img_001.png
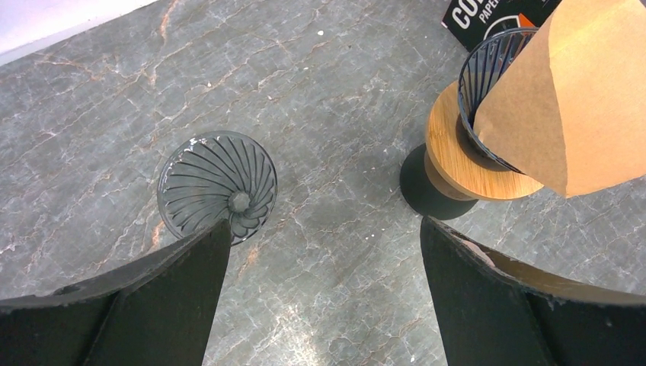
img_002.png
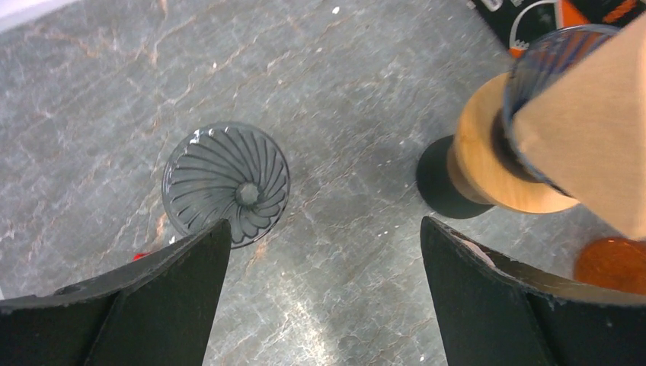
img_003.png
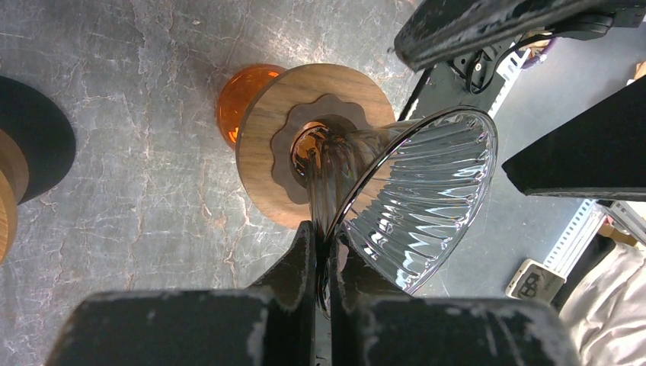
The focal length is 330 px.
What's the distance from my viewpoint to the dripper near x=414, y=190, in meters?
0.179m.
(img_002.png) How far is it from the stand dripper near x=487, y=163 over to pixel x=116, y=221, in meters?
0.369m.
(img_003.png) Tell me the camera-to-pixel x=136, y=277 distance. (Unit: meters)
0.314m.
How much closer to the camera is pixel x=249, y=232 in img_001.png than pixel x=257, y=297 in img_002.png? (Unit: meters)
0.053m.
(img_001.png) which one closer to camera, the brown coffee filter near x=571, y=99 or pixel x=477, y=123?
The brown coffee filter near x=571, y=99.
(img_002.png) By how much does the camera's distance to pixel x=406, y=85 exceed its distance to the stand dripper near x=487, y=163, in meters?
0.159m.
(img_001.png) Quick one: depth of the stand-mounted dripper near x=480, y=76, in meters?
0.209m.
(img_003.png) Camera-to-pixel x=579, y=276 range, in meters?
0.883m.
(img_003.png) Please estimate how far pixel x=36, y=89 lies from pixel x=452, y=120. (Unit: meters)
0.283m.
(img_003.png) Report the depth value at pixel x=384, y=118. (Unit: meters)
0.196m.
